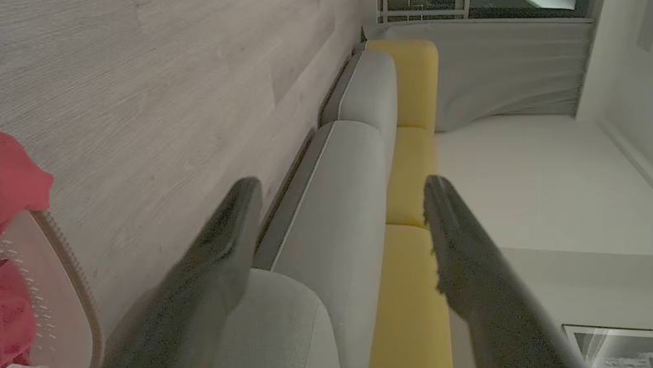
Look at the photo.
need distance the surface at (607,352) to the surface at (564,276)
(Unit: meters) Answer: around 0.48 meters
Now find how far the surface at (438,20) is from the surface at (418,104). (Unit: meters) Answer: around 1.06 meters
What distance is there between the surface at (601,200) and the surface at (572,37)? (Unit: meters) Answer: around 1.60 meters
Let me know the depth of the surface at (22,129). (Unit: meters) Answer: around 0.52 meters
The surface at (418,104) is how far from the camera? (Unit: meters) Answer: around 3.05 meters
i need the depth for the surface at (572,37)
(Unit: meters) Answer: around 3.44 meters
